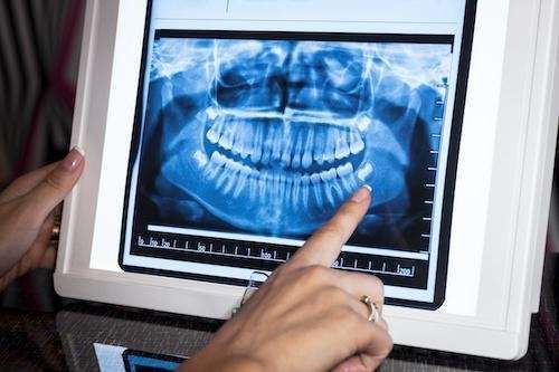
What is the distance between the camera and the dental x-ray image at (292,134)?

66.3 cm

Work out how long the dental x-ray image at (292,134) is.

18.5 cm

